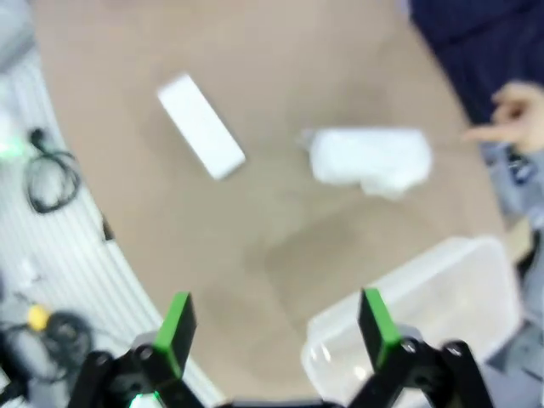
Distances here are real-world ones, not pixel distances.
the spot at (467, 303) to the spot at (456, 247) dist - 167 millimeters.
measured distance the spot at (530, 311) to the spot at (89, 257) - 2367 millimeters.
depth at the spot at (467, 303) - 470 millimeters.
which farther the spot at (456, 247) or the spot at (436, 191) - The spot at (436, 191).
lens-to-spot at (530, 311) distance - 1471 millimeters.
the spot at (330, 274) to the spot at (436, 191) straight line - 215 millimeters.
